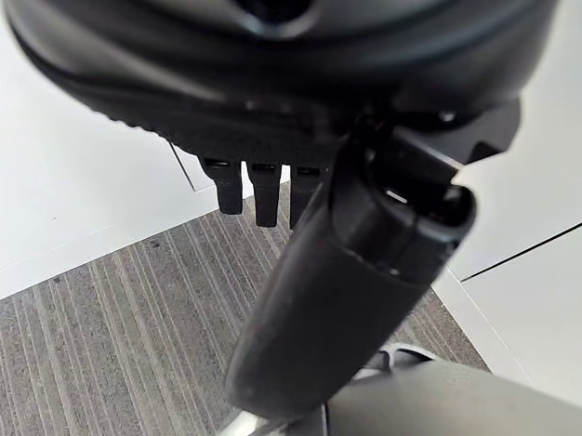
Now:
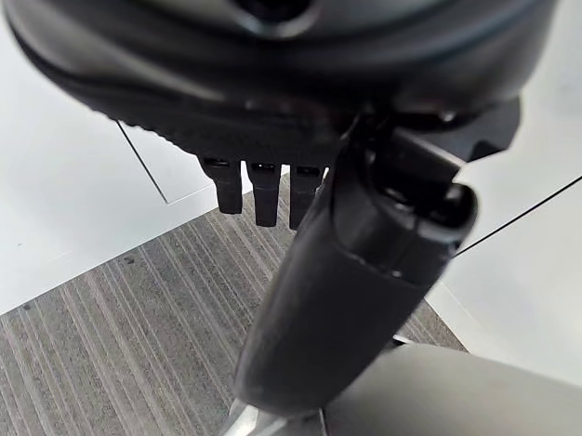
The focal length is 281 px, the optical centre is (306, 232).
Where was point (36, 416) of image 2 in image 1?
[54, 385]
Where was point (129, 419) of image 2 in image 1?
[140, 398]
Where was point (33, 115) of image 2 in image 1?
hidden
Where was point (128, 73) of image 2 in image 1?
on the gripper
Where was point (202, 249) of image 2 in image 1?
[224, 239]
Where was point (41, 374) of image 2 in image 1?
[63, 345]
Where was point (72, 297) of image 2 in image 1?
[98, 275]
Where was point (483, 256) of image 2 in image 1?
[520, 272]
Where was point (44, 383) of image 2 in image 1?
[65, 354]
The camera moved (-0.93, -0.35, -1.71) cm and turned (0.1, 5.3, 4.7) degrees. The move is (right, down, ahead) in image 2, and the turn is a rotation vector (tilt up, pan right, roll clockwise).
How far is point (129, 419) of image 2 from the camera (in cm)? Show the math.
Match in image 1: (140, 398)
Lens distortion: small
Without the rotation = (140, 398) rotated by (-0.1, -5.3, -4.7) degrees = (118, 424)
Shift in x = 118 - 129 = -11 px
Pixels from centre = 118 - 306 = -188 px
Depth = (focal length × move right - pixels from centre × move ahead) / shift = (281 × (-0.93) - (-188) × (-1.71)) / (-11) = (-261.33 - 321.48) / (-11) = -582.81 / (-11) = 53.0 cm
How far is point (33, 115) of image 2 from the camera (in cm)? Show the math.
Match in image 1: hidden, so can't triangulate
Estimated depth ≈ 34.2 cm
